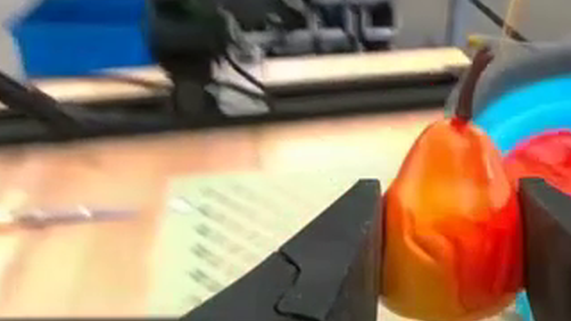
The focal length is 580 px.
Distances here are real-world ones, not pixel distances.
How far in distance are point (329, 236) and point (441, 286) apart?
0.025m

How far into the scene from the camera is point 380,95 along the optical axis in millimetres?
722

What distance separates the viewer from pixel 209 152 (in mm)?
662

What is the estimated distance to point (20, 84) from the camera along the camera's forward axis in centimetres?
67.5

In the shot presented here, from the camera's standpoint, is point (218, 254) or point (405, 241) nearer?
point (405, 241)

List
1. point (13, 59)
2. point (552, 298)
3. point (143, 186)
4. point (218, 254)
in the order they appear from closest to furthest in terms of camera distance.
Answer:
point (552, 298) → point (218, 254) → point (143, 186) → point (13, 59)

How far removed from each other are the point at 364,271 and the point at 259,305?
0.022m

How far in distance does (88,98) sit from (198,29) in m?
0.191

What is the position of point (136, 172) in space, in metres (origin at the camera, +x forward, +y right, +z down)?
(0.642, -0.150, 0.010)

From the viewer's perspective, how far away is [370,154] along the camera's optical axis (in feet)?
2.088

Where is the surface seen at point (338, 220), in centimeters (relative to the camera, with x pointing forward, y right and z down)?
(8.7, 0.8, 0.9)

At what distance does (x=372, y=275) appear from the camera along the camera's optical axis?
0.089 metres

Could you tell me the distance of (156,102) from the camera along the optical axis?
2.401ft

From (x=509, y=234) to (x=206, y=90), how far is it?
0.621 meters

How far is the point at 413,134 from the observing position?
26.08 inches

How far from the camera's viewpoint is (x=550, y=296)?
84 mm

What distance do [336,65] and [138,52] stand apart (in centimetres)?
174.2

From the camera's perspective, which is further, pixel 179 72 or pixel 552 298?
pixel 179 72

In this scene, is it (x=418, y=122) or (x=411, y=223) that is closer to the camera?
(x=411, y=223)

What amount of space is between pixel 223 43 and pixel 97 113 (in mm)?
168

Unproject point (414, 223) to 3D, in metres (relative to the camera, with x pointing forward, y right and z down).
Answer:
(0.095, 0.021, 0.010)

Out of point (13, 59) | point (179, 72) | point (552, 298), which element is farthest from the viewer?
point (13, 59)

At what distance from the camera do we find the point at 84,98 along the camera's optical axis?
2.448 feet
